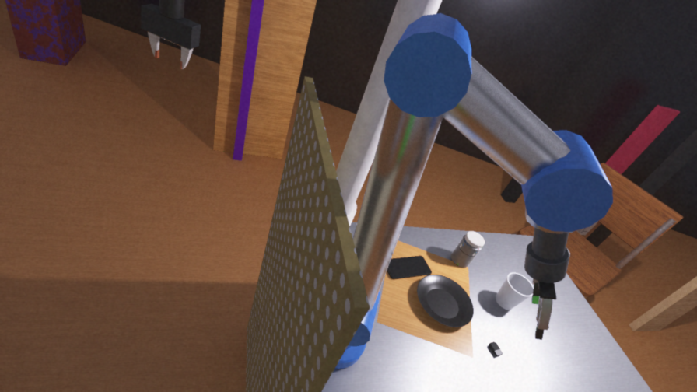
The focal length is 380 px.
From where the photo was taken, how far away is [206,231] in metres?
1.975

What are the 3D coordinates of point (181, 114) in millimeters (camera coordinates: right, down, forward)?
(-1179, -575, 2677)

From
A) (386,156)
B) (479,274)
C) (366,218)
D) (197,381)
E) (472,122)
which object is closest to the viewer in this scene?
(472,122)

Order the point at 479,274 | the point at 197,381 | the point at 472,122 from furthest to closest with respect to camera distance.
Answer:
the point at 197,381 > the point at 479,274 > the point at 472,122

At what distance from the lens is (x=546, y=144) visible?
0.507 metres

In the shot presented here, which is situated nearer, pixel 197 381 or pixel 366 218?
pixel 366 218

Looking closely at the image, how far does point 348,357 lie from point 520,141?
0.631 m

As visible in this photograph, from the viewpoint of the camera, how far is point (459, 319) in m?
1.094

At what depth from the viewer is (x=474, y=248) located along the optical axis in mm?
1213

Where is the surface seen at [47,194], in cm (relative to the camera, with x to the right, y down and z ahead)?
(-147.8, -0.6, 186.2)

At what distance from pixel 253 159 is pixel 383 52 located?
1.883m

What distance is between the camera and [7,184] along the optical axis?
72.37 inches

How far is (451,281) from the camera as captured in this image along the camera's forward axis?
1183 millimetres

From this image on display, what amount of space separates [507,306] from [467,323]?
189mm

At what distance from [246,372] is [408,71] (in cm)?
143.3

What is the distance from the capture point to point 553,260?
2.018 feet

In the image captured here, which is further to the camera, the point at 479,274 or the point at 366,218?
the point at 479,274

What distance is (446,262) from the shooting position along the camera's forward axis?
1273 millimetres

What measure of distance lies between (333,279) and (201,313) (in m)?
1.304

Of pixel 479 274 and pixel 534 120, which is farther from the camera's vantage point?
pixel 479 274

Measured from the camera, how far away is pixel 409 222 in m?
2.517

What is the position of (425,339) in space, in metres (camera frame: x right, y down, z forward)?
(0.207, 0.387, 1.021)

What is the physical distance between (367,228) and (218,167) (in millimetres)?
1927
